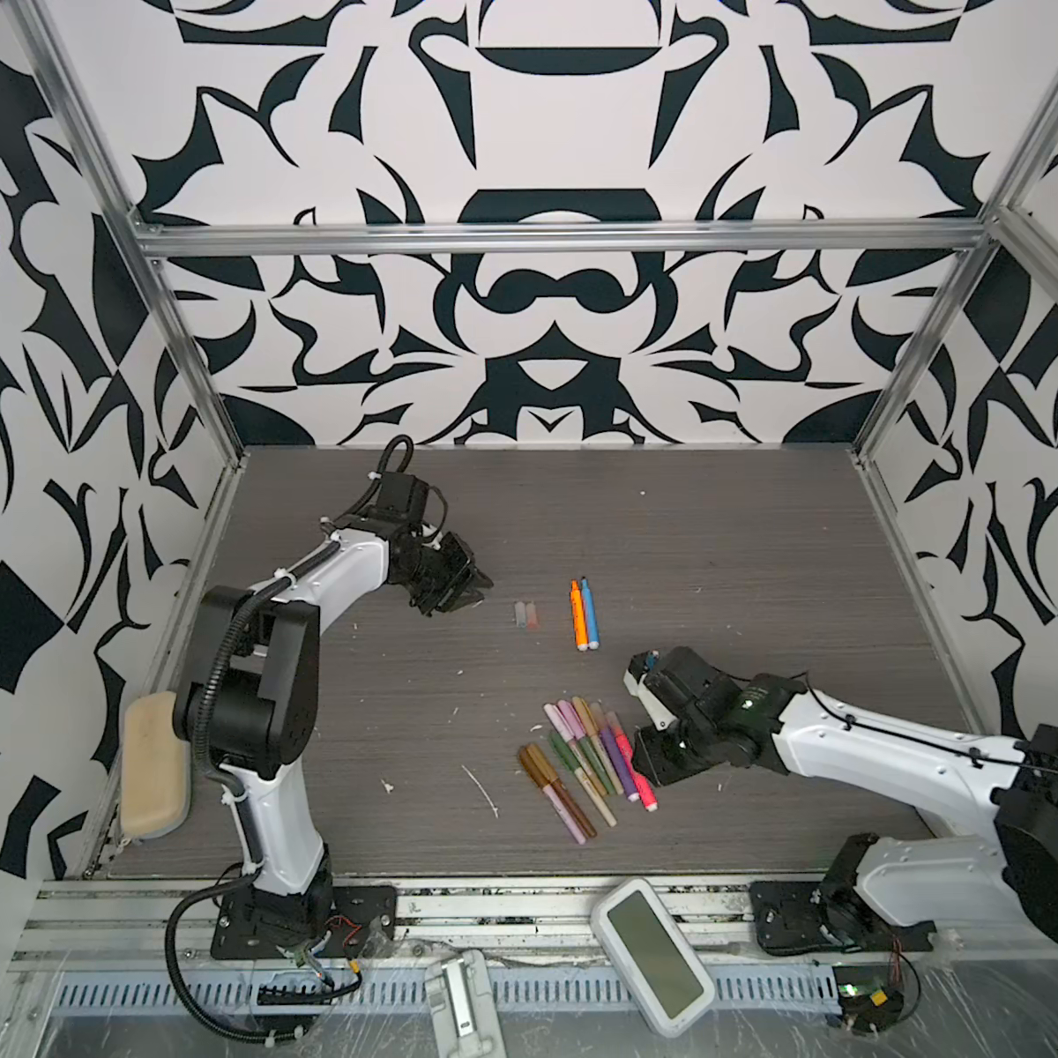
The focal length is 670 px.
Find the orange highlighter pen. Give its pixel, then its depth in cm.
(580, 617), 99.2 cm
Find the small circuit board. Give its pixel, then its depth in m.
(869, 996), 0.714 m
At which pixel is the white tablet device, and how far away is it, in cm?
(654, 962), 69.0 cm
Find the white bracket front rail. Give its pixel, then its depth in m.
(465, 1023), 0.675 m
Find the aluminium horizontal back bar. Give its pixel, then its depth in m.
(139, 233), 0.928 m
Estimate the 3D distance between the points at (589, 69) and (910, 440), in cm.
79.7
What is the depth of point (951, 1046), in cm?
68.3
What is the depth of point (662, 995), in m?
0.670
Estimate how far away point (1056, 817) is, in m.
0.427
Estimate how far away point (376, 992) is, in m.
0.712
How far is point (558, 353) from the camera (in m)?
1.116
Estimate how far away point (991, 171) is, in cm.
89.3
